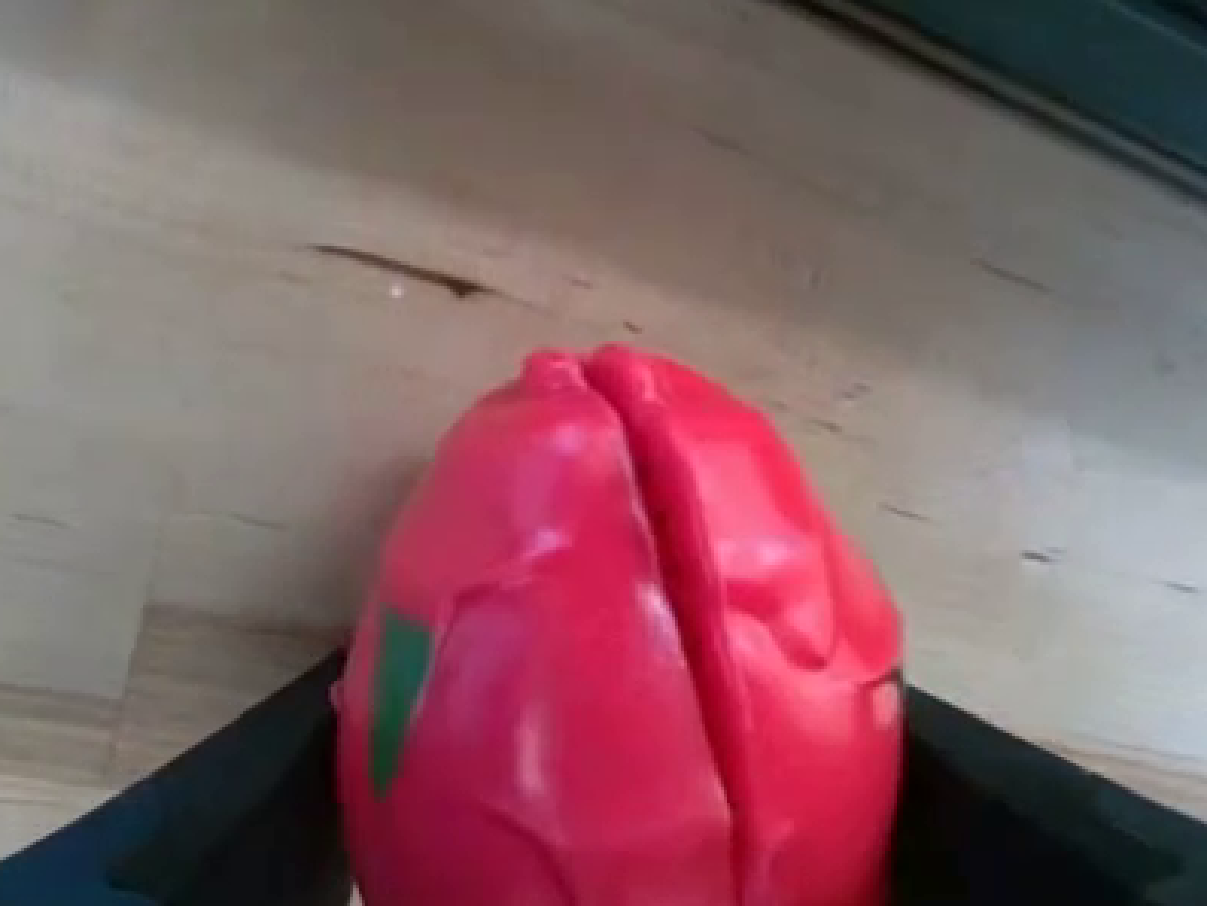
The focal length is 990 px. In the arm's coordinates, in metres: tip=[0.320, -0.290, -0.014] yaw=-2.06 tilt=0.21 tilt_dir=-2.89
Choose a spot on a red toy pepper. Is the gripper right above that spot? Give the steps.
Red toy pepper: pixel (615, 694)
Going straight down, the gripper lands at: (597, 694)
Gap right in the picture ~ -0.007 m
Gap up in the picture ~ 0.024 m
Picture right, in the arm's axes = (cos(yaw), sin(yaw)) = (cos(-2.06), sin(-2.06)) = (-0.470, -0.883)
Picture up, in the arm's axes = (-sin(yaw), cos(yaw)) = (0.883, -0.470)
Move = gap right * picture right + gap up * picture up = -0.007 * (-0.470, -0.883) + 0.024 * (0.883, -0.470) = (0.024, -0.005) m
Target = tip + move = (0.320, -0.290) + (0.024, -0.005) = (0.344, -0.295) m
Distance to move = sqrt(0.024**2 + (-0.005)**2) = 0.025 m
Lined up (within 0.02 m)? 0.025 >= 0.02, so no
